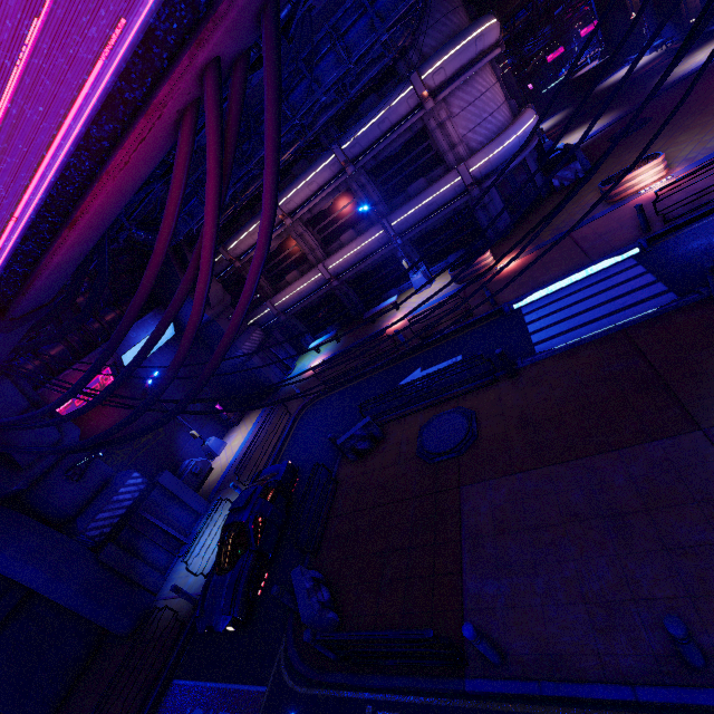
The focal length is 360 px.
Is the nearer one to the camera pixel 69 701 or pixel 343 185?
pixel 69 701

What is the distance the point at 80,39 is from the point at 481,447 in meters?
10.1

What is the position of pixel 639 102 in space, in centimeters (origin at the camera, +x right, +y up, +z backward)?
(1875, 1690, -2367)

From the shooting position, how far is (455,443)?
10.3 m

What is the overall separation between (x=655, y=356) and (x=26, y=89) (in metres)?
11.3

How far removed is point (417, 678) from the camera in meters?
6.55

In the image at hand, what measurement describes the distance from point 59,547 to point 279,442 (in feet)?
28.9

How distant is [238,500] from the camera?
1227cm

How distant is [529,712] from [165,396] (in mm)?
21906

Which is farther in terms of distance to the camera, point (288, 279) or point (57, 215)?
point (288, 279)

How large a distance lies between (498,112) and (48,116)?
21536 millimetres

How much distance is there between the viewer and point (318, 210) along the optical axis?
22.0 m

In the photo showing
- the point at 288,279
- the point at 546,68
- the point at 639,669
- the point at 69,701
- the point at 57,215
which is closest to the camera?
the point at 57,215

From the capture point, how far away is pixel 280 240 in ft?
77.7

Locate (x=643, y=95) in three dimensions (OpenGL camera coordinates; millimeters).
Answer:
(19488, 17817, -24312)

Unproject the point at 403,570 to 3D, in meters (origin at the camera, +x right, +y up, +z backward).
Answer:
(1.09, -5.02, -8.38)

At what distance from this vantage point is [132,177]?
2793 millimetres

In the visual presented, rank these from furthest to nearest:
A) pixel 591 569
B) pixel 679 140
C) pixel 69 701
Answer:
pixel 679 140
pixel 69 701
pixel 591 569

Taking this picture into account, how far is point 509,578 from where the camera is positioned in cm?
688

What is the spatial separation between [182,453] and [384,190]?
1949cm

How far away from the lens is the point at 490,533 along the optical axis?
7.77 m

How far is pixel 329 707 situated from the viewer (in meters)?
7.29
